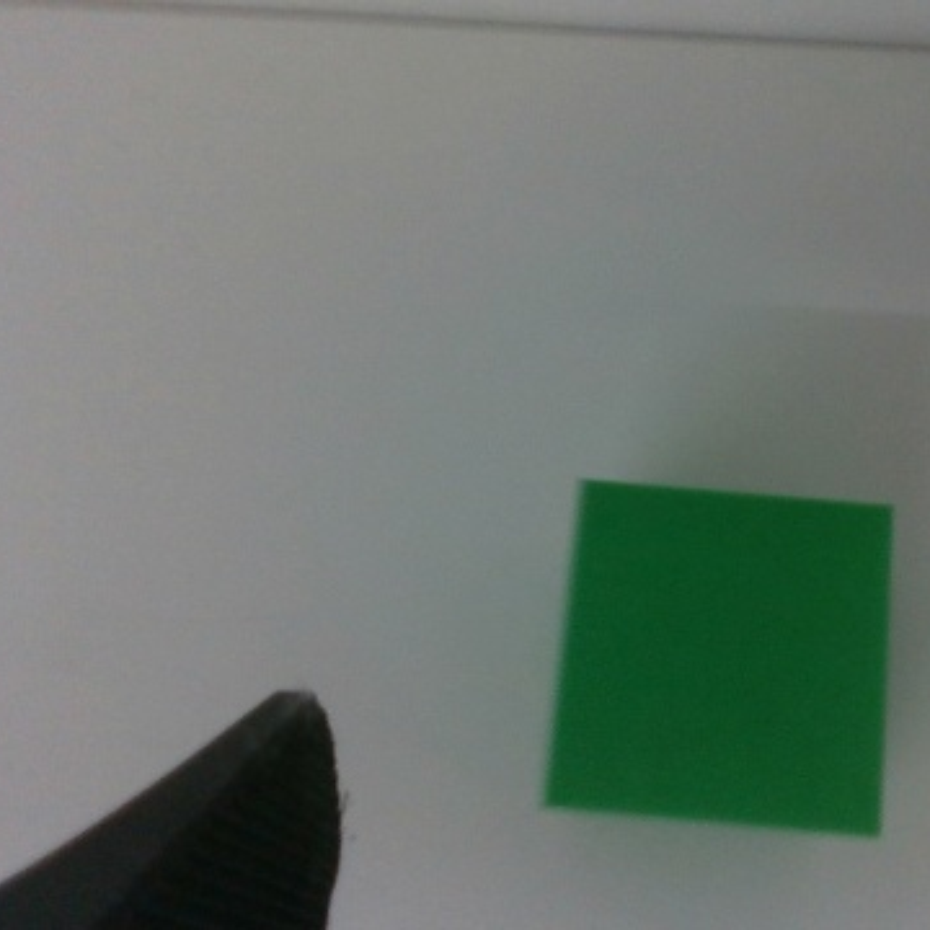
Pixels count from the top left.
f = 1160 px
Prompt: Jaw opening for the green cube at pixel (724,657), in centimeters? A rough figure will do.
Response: Around 5 centimeters

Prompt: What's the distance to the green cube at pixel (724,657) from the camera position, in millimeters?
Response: Around 178 millimeters

